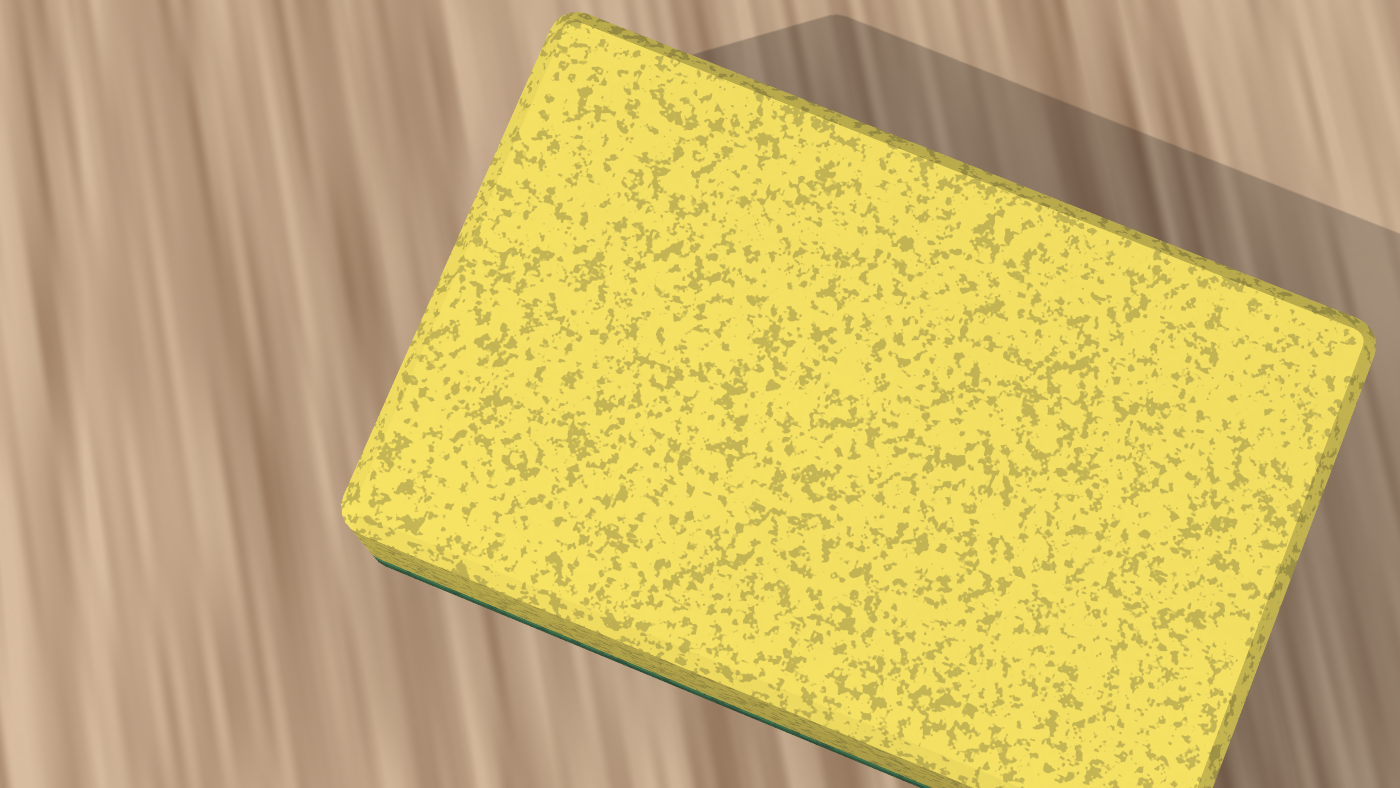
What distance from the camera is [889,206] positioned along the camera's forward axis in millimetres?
344

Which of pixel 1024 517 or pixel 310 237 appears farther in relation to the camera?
pixel 310 237

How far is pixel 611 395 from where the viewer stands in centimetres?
33.9

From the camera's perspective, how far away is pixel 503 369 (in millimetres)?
340

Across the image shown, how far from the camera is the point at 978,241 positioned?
34.3cm

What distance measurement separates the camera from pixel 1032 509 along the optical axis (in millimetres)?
337

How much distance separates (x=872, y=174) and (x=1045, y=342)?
0.03 m

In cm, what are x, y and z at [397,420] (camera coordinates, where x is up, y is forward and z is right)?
(-0.3, 33.9, -3.7)

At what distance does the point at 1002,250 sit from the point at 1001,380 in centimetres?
1.6

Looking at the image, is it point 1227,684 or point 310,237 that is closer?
point 1227,684

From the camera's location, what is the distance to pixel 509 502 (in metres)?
0.34

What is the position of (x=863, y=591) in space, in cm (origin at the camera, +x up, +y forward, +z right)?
(-2.4, 33.5, 2.0)

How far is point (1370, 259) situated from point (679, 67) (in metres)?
0.10

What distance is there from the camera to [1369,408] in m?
0.37

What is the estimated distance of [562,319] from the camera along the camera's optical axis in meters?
0.34

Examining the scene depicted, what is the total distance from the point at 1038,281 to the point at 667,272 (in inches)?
1.79

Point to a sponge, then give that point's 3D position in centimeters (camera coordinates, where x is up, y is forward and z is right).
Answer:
(855, 432), at (-0.5, 33.8, 1.9)
